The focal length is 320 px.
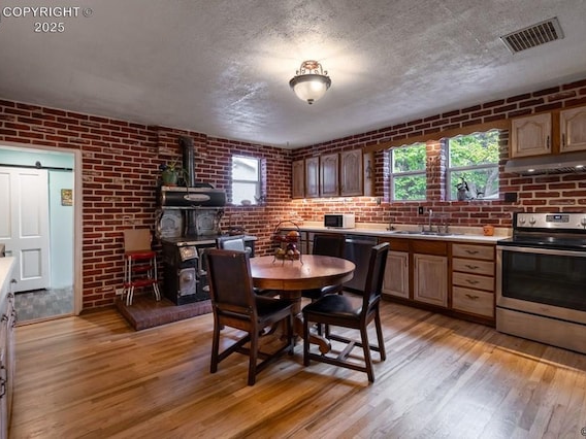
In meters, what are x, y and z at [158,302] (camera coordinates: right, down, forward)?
(-1.59, 0.98, 3.79)

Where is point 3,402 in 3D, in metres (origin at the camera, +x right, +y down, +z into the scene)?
(-1.31, 0.83, 1.45)

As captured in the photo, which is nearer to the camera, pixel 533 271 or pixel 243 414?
pixel 243 414

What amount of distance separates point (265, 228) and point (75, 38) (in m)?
3.83

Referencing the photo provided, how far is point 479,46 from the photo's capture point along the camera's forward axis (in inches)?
89.4

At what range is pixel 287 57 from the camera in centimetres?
238

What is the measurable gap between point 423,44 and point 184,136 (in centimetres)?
327

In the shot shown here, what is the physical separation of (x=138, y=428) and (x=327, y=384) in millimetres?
1173

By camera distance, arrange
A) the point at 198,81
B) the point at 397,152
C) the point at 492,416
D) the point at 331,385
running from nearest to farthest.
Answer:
the point at 492,416 → the point at 331,385 → the point at 198,81 → the point at 397,152

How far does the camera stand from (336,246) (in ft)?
11.2

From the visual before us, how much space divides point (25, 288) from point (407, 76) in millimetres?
5682

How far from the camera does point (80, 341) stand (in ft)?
9.66

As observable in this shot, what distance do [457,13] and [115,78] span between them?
8.68 feet

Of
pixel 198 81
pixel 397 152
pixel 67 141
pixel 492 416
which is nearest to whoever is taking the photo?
pixel 492 416

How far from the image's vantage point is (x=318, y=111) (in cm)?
374

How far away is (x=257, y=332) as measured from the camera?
2.23 metres

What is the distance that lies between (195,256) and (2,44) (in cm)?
242

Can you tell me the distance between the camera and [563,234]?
3055 mm

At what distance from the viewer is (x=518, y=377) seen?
226 cm

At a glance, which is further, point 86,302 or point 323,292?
point 86,302

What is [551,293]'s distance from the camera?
2765 millimetres

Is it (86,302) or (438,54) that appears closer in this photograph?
(438,54)

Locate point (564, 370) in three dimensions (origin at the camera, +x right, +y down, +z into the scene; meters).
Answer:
(2.00, 1.11, 2.35)
